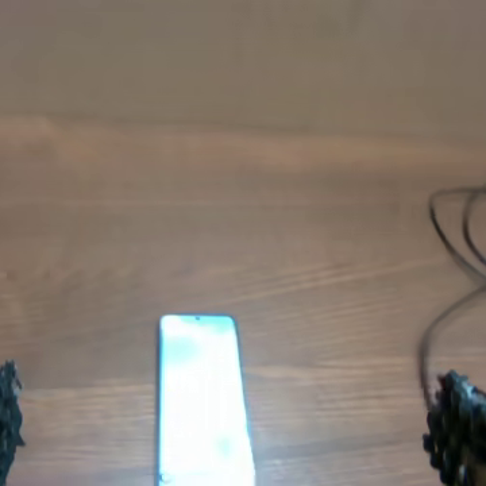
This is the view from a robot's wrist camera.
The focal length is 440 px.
Q: Find the offset of the phone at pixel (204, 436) from the fingertip point, expressed in the gripper frame. (in centimetres)
A: Using the gripper's own axes, the move from the fingertips to the phone is 2.2 cm left, 23.2 cm down and 18.5 cm forward.
